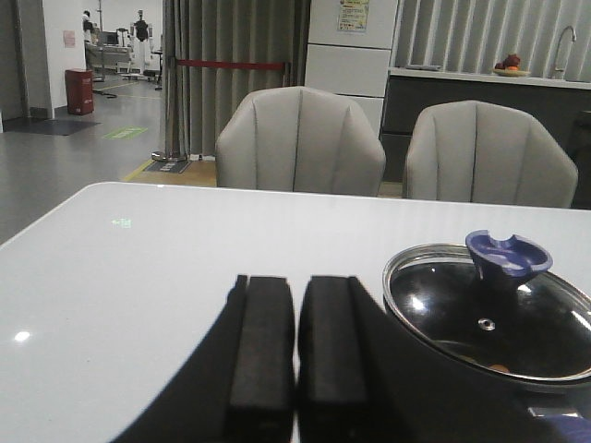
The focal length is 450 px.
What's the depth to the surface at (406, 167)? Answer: 1.257 metres
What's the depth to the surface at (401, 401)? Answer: 0.071 metres
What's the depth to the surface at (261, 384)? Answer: 0.080 metres
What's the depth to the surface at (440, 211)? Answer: 0.852 metres
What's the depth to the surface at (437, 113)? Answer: 1.350 metres
